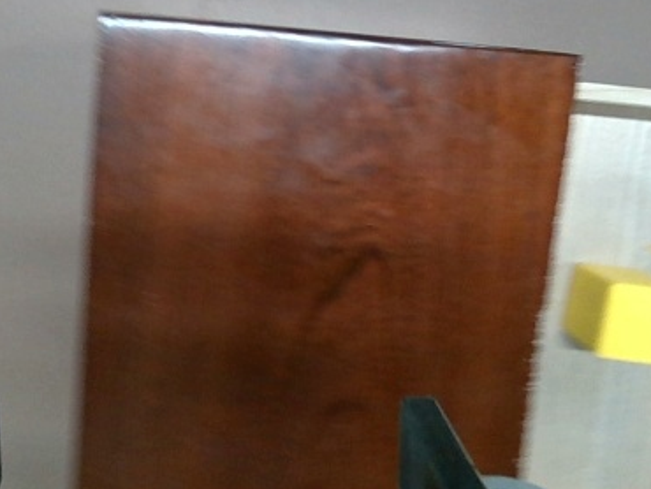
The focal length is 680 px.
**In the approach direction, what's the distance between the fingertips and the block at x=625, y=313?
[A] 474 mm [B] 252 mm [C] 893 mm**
[B] 252 mm

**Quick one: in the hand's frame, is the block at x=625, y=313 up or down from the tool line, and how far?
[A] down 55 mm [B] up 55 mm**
[A] down 55 mm

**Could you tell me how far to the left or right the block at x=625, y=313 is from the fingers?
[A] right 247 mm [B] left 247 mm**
[A] right 247 mm

